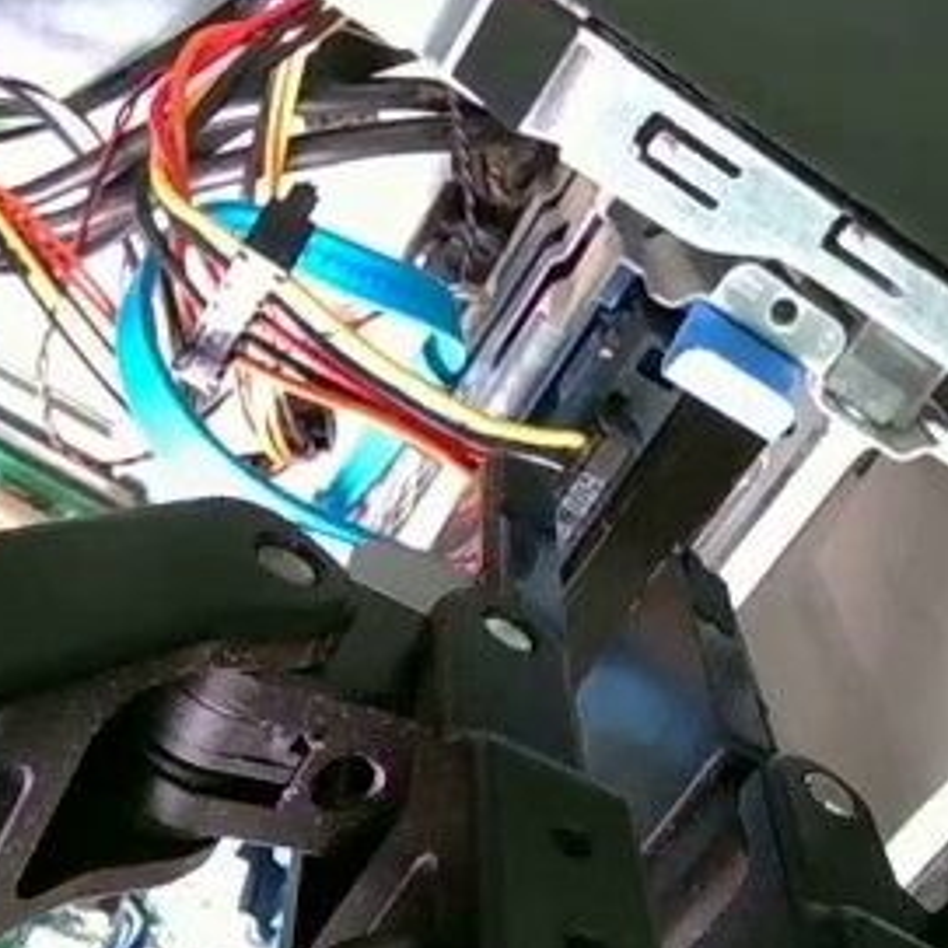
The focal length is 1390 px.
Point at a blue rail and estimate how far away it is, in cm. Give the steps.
Pixel: (736, 351)
Endpoints: (675, 333), (804, 411)
Size in pixels = sqrt((804 - 675)^2 + (411 - 333)^2) = 151 px
Actual size ≈ 1.9 cm
Depth = focal length * actual size / size in pixels = 1390 * 1.9 / 151 = 17.5 cm
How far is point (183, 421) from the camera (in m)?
0.164
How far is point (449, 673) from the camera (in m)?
0.113
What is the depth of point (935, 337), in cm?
15.8
